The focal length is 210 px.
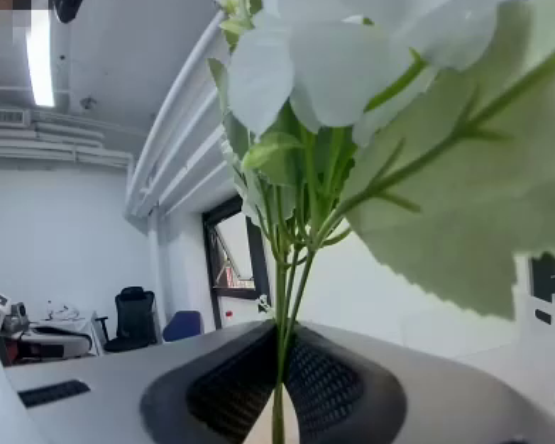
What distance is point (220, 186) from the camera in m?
1.534

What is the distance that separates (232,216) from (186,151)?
806mm

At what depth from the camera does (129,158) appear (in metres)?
2.223

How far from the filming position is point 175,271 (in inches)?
89.45

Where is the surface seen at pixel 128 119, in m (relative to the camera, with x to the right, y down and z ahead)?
(-1.794, -1.199, 2.115)

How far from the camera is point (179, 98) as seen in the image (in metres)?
0.829

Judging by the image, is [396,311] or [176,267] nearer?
[396,311]

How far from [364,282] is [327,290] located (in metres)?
0.249

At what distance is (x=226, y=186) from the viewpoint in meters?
1.545

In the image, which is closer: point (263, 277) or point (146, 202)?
point (263, 277)

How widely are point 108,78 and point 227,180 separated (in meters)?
1.660

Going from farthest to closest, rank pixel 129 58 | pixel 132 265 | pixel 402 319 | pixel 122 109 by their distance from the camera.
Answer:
pixel 132 265, pixel 122 109, pixel 129 58, pixel 402 319

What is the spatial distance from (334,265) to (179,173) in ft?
4.704

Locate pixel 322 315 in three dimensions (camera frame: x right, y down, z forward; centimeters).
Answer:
(27.8, 58.4, 126.1)

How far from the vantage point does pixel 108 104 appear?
178.8cm

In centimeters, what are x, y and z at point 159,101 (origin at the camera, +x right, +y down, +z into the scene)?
(-128.8, -129.1, 196.3)

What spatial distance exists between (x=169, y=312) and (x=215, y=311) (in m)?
0.744

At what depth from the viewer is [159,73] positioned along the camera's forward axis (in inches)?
63.40

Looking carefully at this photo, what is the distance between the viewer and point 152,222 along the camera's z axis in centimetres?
242.4

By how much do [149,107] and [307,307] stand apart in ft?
8.335

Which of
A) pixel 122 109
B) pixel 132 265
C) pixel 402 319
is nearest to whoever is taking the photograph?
pixel 402 319

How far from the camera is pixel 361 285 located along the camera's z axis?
107.5 centimetres

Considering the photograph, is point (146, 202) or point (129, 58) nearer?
point (129, 58)
